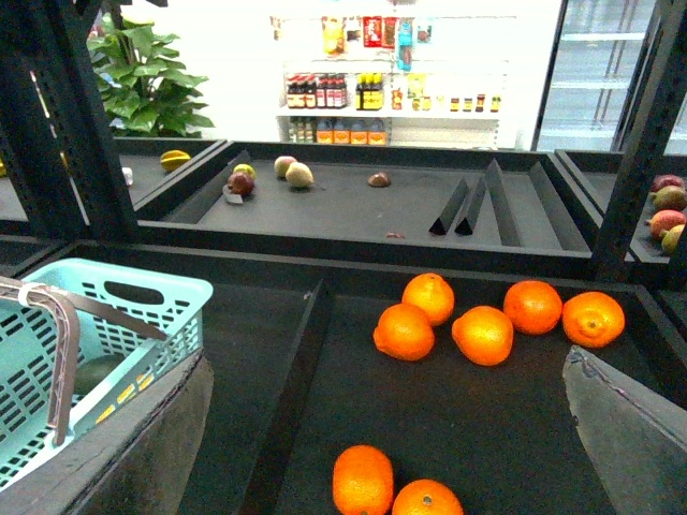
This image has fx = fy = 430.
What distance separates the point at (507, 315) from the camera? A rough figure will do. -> 74 centimeters
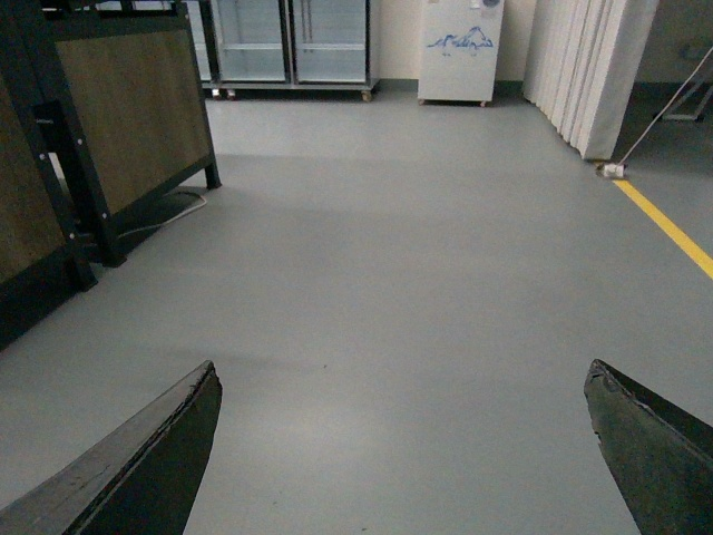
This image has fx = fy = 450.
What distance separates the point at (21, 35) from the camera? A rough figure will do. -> 95 centimeters
